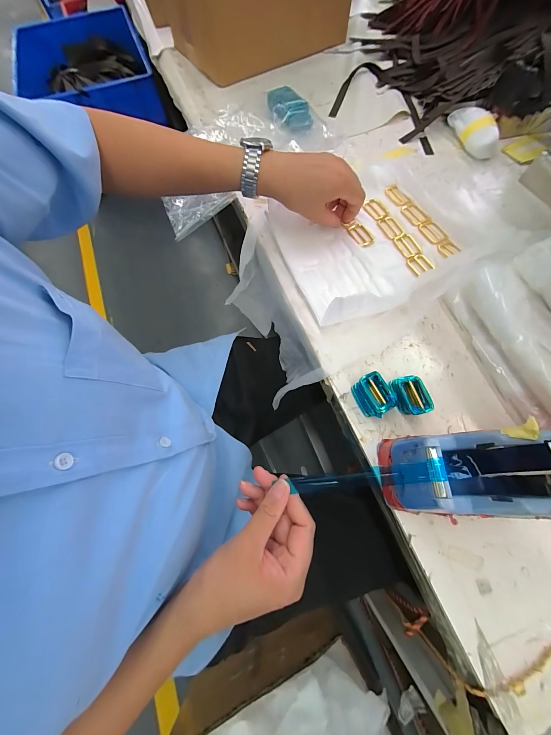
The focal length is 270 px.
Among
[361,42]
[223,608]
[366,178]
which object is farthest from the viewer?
[361,42]

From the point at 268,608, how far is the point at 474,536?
222mm

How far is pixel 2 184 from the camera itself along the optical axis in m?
0.21

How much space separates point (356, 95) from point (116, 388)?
0.78 m

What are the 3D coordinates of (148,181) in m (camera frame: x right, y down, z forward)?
(-0.175, -0.258, 0.372)

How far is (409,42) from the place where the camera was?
0.63 meters

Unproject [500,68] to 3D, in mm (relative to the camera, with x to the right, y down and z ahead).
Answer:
(421, -560, 495)

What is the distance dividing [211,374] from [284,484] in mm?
229

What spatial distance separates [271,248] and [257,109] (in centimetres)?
35.9

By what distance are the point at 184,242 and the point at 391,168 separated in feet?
3.71

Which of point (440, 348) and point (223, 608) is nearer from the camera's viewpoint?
point (223, 608)

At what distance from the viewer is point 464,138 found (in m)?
0.49

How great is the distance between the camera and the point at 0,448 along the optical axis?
0.15 m

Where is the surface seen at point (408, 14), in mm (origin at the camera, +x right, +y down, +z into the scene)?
(327, -866, 645)

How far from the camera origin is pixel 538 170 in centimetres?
43.8

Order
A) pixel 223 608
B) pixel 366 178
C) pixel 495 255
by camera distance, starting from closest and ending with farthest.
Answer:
1. pixel 223 608
2. pixel 495 255
3. pixel 366 178

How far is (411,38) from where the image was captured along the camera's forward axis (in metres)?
0.63

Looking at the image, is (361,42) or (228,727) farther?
(361,42)

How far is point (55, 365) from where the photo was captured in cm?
18.8

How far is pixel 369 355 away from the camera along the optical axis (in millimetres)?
363

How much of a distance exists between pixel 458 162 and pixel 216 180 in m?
0.45

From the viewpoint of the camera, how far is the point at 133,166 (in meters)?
0.36
